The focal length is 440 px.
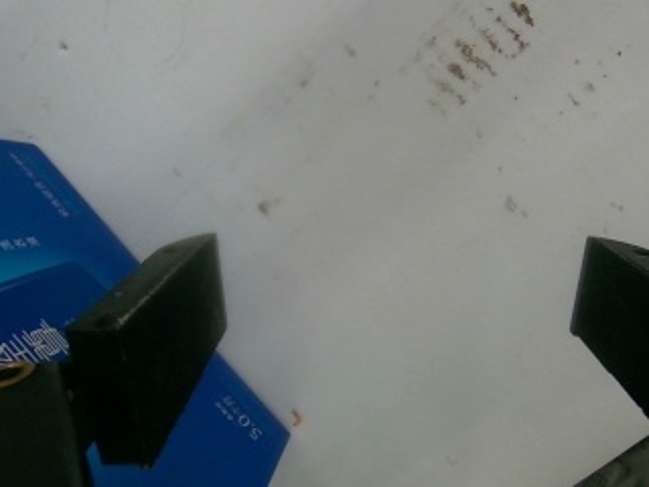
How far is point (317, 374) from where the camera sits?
275mm

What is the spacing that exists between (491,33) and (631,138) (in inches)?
3.77

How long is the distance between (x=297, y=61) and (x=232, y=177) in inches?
3.00

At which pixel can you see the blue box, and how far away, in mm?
[15,274], 200 mm

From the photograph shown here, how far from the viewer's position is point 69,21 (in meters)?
0.267

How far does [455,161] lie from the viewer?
244 mm

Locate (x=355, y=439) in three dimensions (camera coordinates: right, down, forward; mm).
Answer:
(20, 124, 278)

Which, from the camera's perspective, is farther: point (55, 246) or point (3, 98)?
point (3, 98)

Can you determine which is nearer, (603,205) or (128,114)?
(603,205)

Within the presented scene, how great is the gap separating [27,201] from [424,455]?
27.0 centimetres

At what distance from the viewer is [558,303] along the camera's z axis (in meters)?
0.246

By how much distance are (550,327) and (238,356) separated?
191mm

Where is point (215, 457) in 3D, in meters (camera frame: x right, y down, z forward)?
(-0.053, 0.105, 0.219)

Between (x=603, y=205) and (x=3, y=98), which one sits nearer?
(x=603, y=205)

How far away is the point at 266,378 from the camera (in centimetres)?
28.0

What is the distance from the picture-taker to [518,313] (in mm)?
251

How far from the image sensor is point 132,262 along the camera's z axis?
0.276 meters

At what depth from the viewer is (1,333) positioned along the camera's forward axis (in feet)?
0.577
